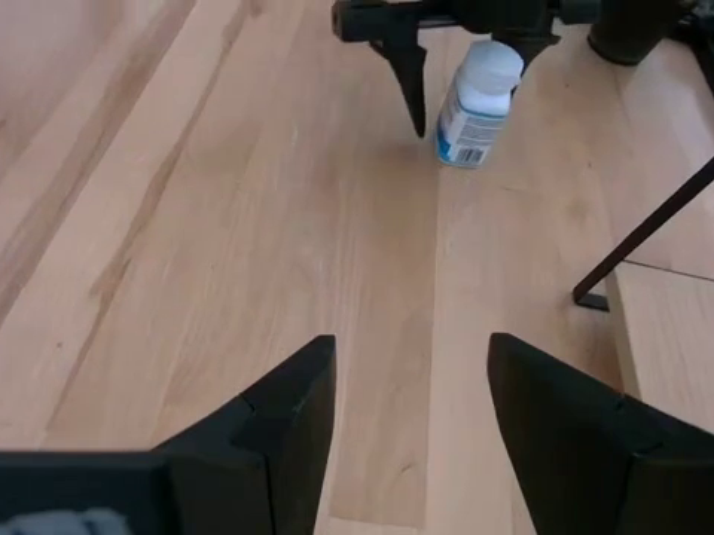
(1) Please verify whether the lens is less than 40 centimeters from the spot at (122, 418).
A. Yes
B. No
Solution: A
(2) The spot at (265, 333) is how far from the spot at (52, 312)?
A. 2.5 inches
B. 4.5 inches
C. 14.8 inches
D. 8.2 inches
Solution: B
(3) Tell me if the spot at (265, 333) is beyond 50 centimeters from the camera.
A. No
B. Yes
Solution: A
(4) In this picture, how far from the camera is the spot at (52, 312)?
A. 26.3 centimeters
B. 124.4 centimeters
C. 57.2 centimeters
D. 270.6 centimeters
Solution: A
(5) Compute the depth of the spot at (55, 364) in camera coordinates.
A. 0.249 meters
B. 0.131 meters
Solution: A
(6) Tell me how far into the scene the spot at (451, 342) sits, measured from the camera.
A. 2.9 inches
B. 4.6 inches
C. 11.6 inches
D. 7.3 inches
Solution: C
